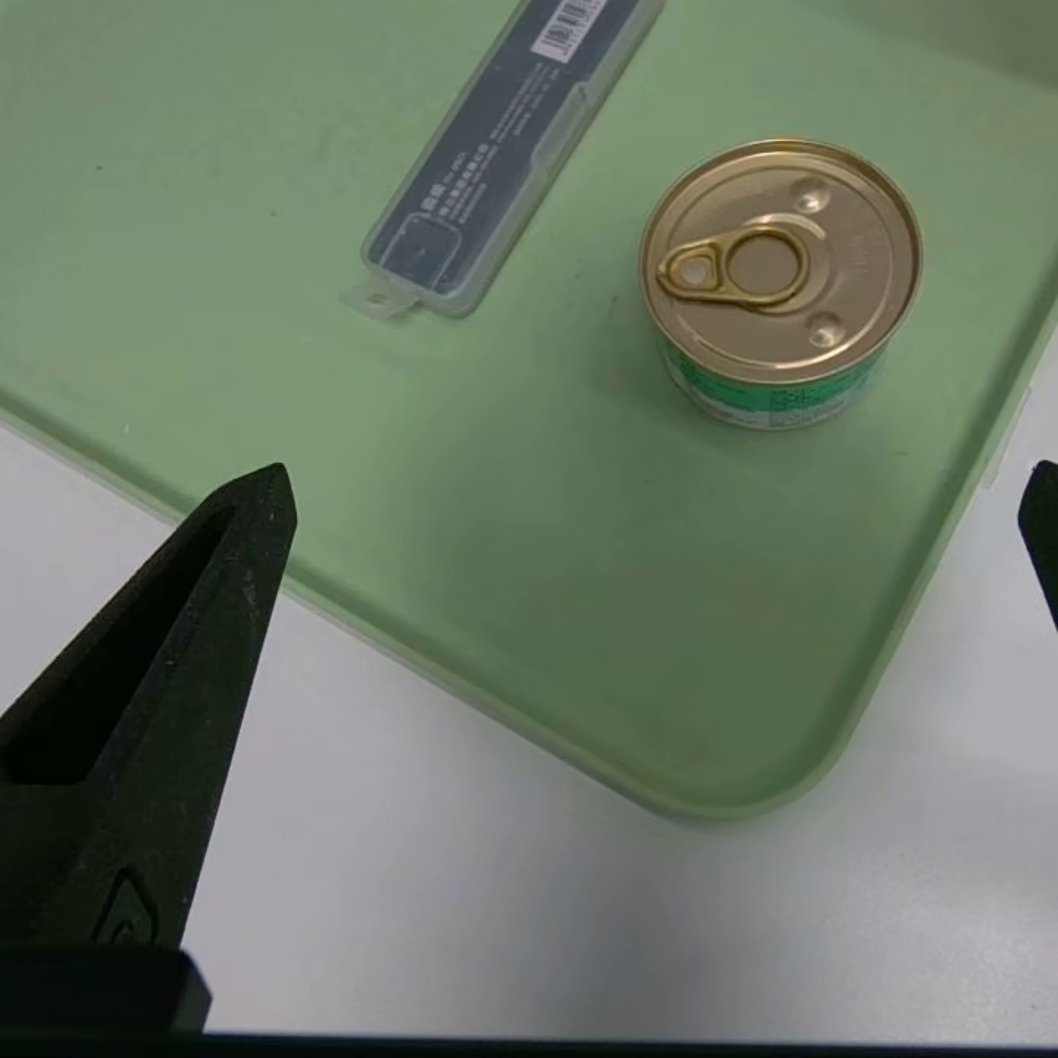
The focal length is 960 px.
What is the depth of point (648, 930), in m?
0.230
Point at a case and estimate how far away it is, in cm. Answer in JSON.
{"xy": [504, 149], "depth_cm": 27.4}
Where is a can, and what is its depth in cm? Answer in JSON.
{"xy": [779, 279], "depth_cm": 22.9}
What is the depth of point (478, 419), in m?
0.270
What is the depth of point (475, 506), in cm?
26.3
